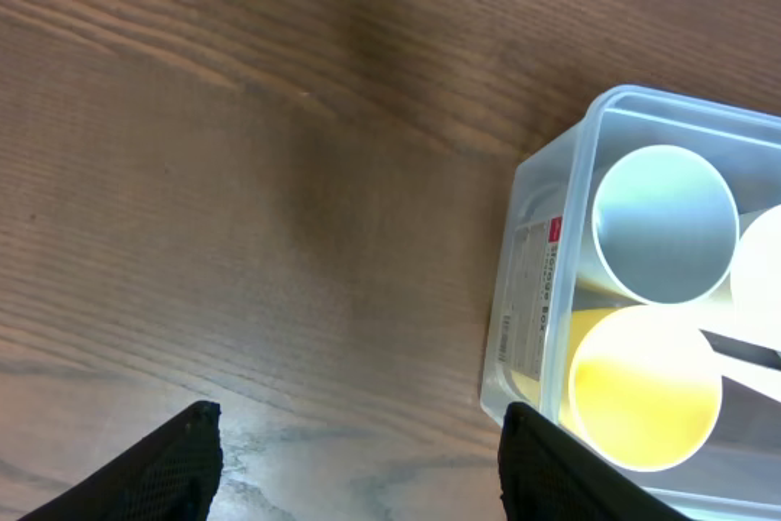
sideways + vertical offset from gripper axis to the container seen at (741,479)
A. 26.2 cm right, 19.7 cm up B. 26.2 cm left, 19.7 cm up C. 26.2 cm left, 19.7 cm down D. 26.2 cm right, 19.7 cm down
D
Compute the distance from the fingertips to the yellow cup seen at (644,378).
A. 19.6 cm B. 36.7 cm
A
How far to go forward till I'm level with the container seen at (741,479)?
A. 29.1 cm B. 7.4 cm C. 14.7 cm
C
